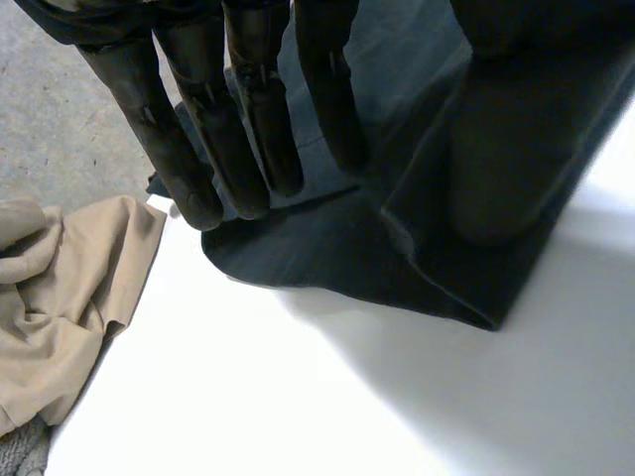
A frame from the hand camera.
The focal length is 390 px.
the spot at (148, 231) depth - 41 centimeters
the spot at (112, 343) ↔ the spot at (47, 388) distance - 5 centimeters
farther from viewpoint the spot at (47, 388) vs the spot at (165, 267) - the spot at (165, 267)
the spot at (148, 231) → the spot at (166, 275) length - 9 centimeters
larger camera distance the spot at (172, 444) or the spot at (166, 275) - the spot at (166, 275)
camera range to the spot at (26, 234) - 38 centimeters
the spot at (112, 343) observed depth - 33 centimeters
